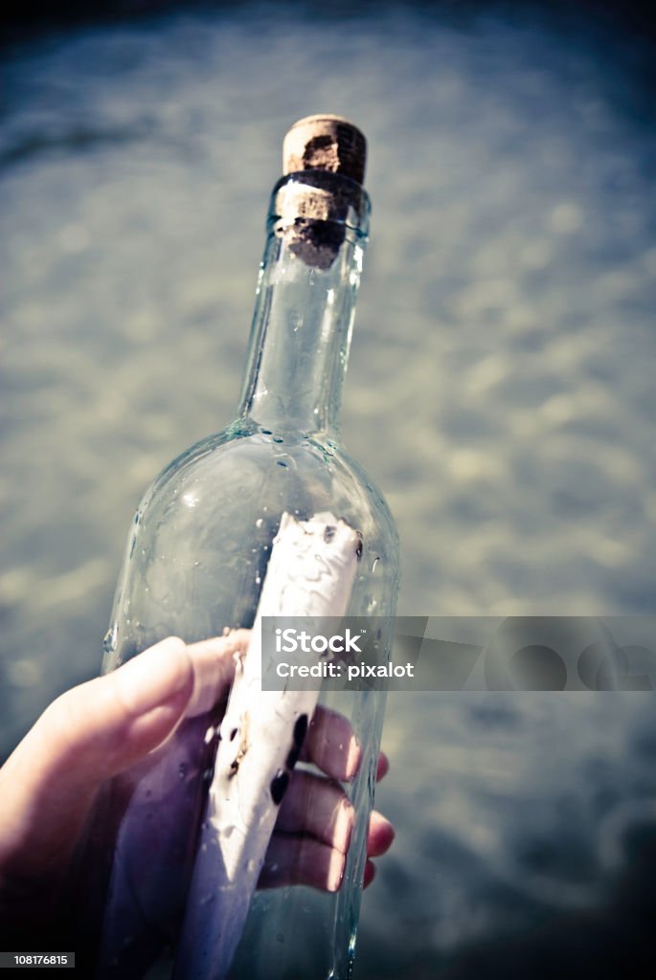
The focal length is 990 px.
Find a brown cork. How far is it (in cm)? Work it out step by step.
Location: (326, 147)
Edge pixels: (283, 142), (366, 152)
Apparent span = sqrt((366 - 283)^2 + (152 - 142)^2) = 84 px
Physical span: about 2.3 cm
Depth = focal length * physical span / apparent span = 990 * 2.3 / 84 = 27.1 cm
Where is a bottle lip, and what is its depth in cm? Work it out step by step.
Location: (320, 201)
Edge pixels: (271, 197), (370, 205)
Apparent span = sqrt((370 - 271)^2 + (205 - 197)^2) = 99 px
Physical span: about 2.7 cm
Depth = focal length * physical span / apparent span = 990 * 2.7 / 99 = 27.0 cm
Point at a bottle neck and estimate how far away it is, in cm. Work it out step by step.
Location: (305, 301)
Edge pixels: (287, 427), (325, 172)
Apparent span = sqrt((325 - 287)^2 + (427 - 172)^2) = 258 px
Physical span: about 7.3 cm
Depth = focal length * physical span / apparent span = 990 * 7.3 / 258 = 28.0 cm
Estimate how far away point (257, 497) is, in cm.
25.6
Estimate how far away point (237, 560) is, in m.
0.250
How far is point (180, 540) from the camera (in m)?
0.257
